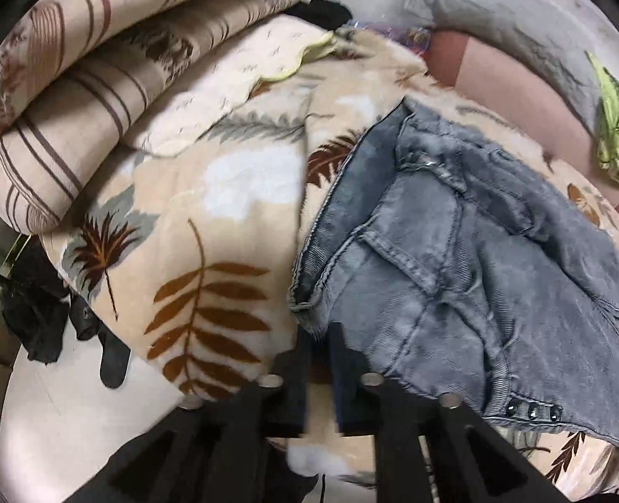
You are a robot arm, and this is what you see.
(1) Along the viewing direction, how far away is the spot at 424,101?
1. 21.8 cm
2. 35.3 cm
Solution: 2
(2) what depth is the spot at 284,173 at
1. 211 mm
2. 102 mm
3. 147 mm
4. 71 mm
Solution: 1
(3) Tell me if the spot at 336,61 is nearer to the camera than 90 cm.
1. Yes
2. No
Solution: 1
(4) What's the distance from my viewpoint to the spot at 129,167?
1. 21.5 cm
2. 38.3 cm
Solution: 1
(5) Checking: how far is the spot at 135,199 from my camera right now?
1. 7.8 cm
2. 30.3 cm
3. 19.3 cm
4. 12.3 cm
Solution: 3
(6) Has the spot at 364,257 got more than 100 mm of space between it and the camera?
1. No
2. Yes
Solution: 2
